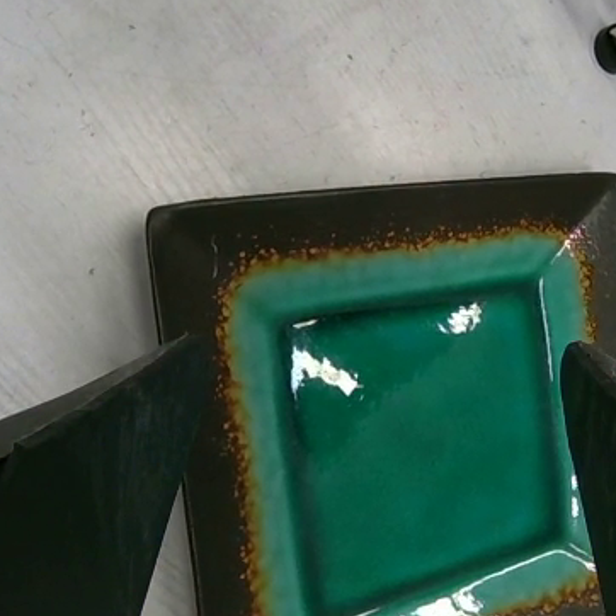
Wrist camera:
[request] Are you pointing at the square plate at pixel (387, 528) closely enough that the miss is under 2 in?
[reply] No.
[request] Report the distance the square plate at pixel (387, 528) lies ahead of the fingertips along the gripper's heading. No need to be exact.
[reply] 1 cm.
